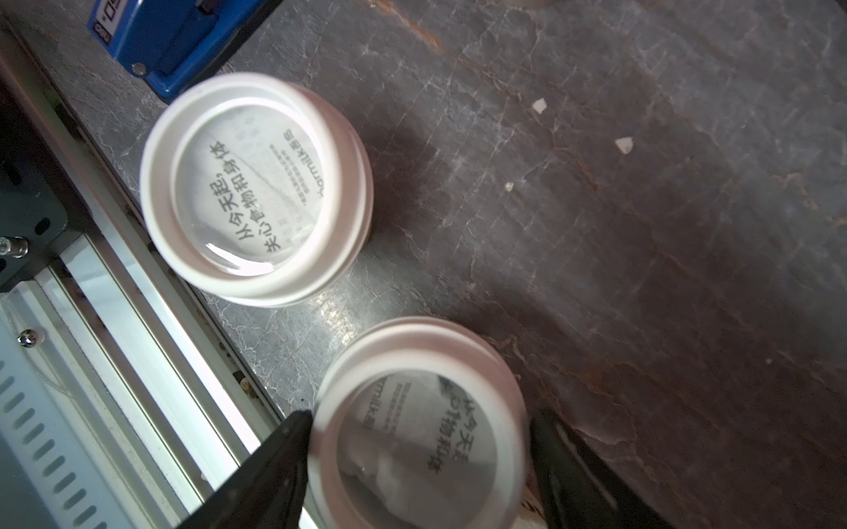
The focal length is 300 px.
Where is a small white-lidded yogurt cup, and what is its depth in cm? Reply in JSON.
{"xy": [257, 182], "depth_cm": 10.4}
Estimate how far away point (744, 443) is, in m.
0.153
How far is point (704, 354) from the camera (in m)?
0.154
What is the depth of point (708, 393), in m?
0.154
